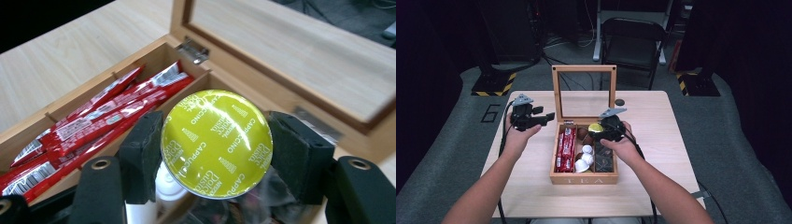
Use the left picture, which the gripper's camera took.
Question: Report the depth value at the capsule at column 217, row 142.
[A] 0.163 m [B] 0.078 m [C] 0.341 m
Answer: B

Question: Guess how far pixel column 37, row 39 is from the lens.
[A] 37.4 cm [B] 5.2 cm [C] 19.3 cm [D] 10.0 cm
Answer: A

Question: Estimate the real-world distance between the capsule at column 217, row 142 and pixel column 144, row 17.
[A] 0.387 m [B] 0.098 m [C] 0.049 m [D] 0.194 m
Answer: A

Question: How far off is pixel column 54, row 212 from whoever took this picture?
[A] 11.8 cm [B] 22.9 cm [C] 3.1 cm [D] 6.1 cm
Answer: D

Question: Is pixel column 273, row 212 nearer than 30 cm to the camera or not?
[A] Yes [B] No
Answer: A

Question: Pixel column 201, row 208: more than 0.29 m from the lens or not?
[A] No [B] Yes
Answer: A

